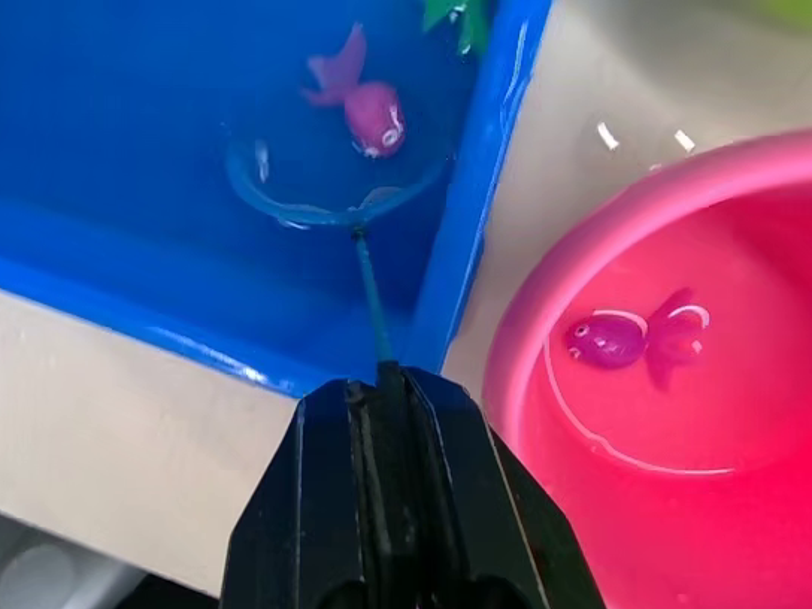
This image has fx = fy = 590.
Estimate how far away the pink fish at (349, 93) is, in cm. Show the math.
True size ≈ 3.5 cm
Opposite edges: (331, 58), (382, 156)
Size in pixels = √((382 - 331)² + (156 - 58)²) = 110 px
Depth = focal length · true size / size in pixels = 590 · 3.5 / 110 = 18.8 cm
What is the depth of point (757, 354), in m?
0.181
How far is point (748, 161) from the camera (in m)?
0.107
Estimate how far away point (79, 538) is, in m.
0.316
